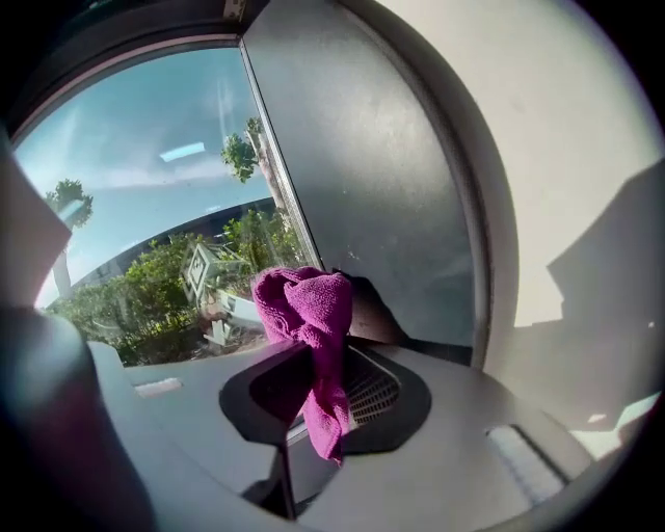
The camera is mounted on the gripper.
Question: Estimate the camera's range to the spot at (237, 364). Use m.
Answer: Depth: 0.06 m.

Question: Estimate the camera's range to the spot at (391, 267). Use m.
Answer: Depth: 0.08 m.

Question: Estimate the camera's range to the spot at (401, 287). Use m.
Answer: Depth: 0.08 m.

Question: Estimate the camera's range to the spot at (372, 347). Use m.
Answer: Depth: 0.09 m.

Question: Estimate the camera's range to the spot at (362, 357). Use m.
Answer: Depth: 0.08 m.

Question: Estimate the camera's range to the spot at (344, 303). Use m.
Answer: Depth: 0.10 m.

